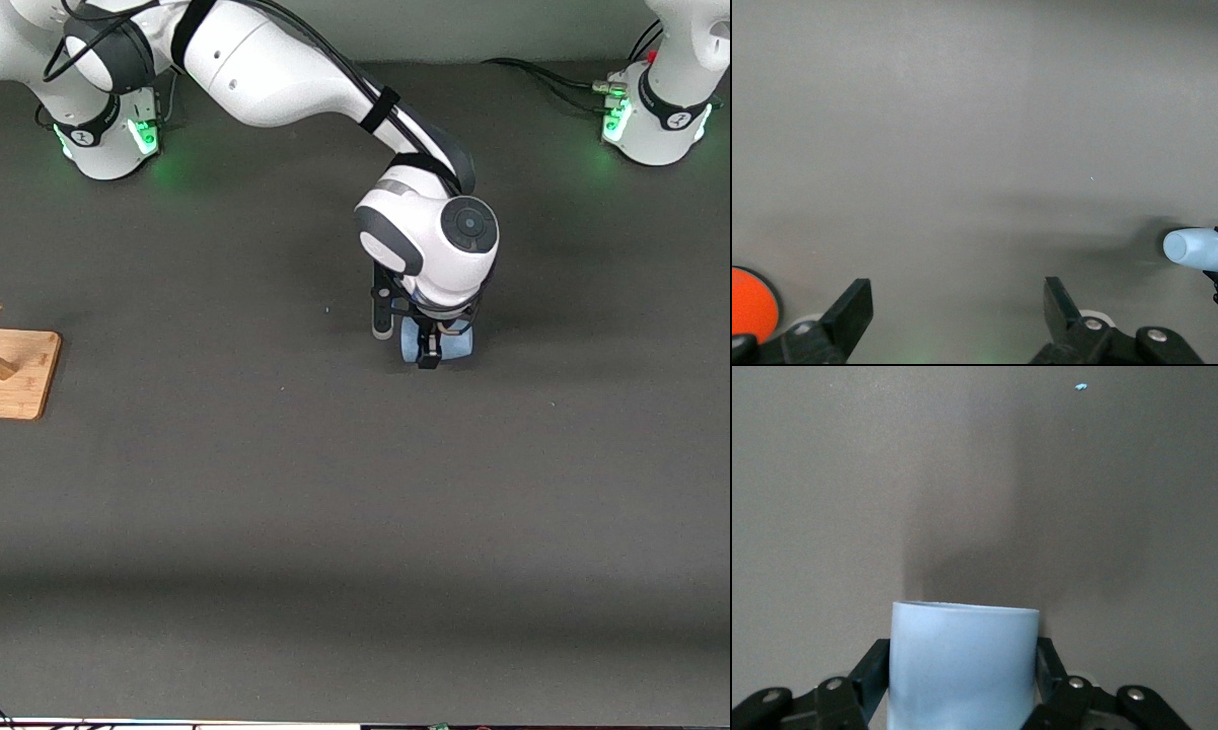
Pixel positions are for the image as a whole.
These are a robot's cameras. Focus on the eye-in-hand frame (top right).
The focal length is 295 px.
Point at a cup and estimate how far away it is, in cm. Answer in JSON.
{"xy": [1192, 247], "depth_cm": 48.2}
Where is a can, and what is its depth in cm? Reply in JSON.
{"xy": [750, 304], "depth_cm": 56.4}
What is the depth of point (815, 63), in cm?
49.6
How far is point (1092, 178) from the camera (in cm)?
52.8
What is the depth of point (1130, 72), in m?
0.49
